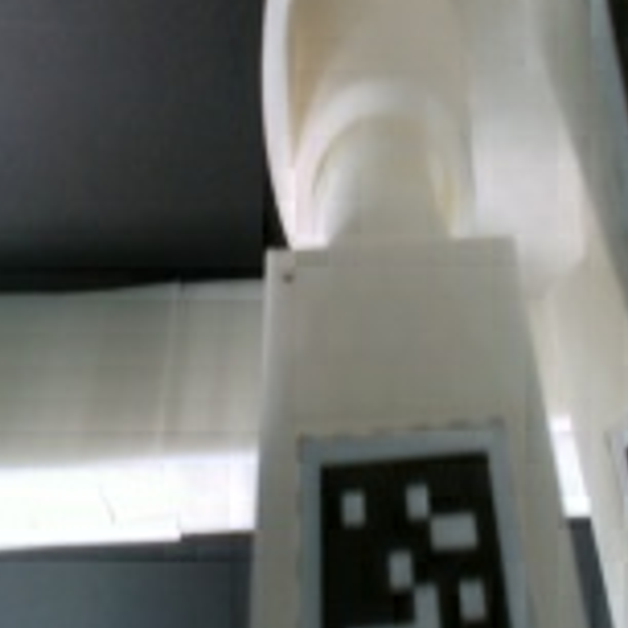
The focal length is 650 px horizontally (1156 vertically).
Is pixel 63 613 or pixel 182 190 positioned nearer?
pixel 182 190

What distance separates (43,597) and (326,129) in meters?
0.202

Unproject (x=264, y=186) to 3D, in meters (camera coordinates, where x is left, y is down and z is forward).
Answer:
(0.012, -0.017, 0.158)

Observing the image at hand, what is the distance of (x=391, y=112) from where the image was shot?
9.6 cm

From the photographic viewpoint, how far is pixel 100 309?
0.172 meters

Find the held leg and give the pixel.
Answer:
(412, 523)

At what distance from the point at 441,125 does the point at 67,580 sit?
20.1 centimetres

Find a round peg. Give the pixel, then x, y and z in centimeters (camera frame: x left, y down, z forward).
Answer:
(379,162), at (-0.9, -1.2, 9.3)

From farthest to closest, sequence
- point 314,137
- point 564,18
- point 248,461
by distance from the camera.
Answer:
1. point 248,461
2. point 314,137
3. point 564,18

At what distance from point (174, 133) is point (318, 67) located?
0.192 ft

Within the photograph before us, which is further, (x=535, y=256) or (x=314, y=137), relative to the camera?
(x=535, y=256)

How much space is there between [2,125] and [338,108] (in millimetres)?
92

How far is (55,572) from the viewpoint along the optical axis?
9.68 inches

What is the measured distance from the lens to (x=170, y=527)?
16.6 centimetres

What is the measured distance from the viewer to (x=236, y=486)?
15.7 centimetres

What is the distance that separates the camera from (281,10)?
0.100m

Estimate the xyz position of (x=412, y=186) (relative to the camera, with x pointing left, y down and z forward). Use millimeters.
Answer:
(-14, -10, 92)

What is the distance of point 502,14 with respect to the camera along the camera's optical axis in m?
0.115

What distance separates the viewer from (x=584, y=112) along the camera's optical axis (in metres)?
0.067
